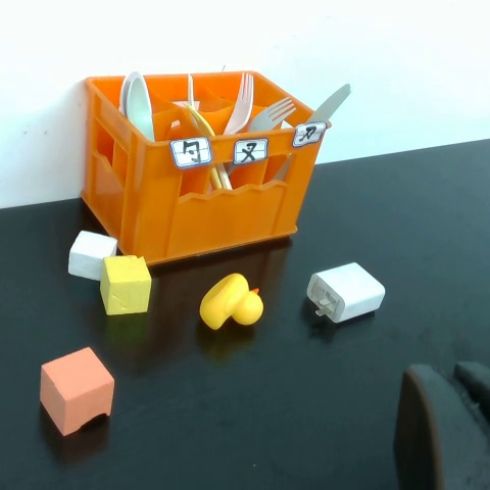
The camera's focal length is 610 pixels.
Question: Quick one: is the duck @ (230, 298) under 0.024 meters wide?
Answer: no

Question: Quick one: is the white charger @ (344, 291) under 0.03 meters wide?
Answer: no

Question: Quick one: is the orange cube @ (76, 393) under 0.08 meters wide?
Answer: yes

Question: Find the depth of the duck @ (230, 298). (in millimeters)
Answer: 520 millimeters, roughly.

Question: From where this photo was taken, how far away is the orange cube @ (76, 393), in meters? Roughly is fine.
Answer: 0.41 meters.

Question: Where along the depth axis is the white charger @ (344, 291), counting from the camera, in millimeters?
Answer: Estimated at 557 millimeters.

